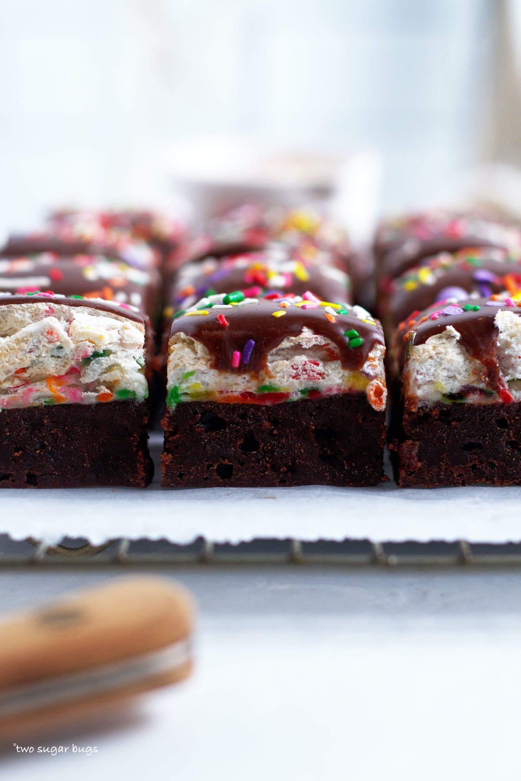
The distance of the funfetti brownie square located at (273,394) from point (484,446) is about 4.8 centimeters.
Relative to the camera, the funfetti brownie square located at (273,394) sits at a depth of 26.6 centimeters.
The z-distance from the camera to point (450,585) is 24.7 centimeters.
